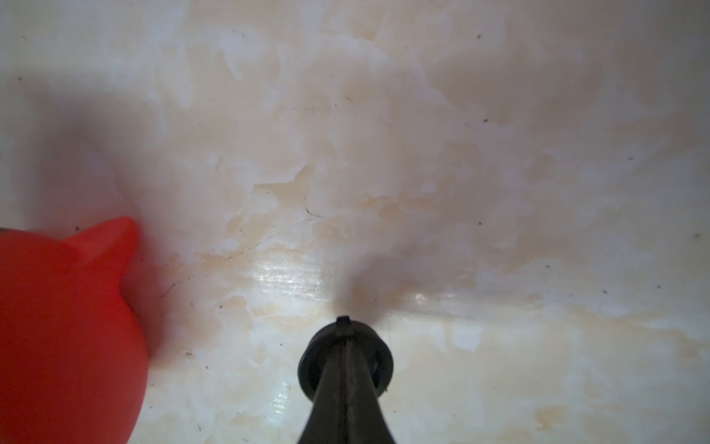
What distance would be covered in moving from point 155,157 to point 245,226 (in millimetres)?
50

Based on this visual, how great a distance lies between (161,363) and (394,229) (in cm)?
14.9

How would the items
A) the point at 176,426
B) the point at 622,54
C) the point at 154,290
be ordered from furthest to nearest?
the point at 176,426 → the point at 154,290 → the point at 622,54

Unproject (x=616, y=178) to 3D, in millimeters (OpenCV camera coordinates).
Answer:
(101, -12, 92)

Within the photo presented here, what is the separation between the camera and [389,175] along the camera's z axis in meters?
0.10

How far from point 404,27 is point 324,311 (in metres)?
0.12

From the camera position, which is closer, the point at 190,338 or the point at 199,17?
the point at 199,17

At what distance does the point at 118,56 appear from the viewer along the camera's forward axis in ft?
0.35

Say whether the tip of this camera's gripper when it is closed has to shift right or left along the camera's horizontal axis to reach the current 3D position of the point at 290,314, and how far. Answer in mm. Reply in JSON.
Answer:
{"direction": "left", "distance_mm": 28}

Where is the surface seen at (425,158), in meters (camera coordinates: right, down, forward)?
(0.032, -0.021, 0.100)

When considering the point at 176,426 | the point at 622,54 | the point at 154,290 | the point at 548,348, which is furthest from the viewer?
the point at 176,426

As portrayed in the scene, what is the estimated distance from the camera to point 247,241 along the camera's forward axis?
0.386ft

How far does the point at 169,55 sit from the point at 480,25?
0.12 m

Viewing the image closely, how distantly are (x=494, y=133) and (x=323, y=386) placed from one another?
101 millimetres

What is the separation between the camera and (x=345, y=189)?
10.6 centimetres

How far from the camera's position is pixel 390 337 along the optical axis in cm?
11.9

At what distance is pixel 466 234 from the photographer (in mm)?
104

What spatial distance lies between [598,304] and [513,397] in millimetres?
54

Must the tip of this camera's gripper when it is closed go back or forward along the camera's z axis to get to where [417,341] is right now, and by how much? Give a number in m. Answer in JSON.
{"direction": "forward", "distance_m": 0.022}

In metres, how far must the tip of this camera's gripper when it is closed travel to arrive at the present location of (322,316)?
0.03

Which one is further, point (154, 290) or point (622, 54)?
point (154, 290)

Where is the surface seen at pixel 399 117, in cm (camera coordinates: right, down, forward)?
(2.1, -3.5, 9.8)

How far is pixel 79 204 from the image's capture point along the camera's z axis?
12.5cm

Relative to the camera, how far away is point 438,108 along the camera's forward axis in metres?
0.10

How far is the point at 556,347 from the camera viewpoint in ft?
0.36

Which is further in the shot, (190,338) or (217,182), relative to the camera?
(190,338)

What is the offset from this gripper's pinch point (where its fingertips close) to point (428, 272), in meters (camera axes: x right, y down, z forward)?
(0.036, -0.027, 0.014)
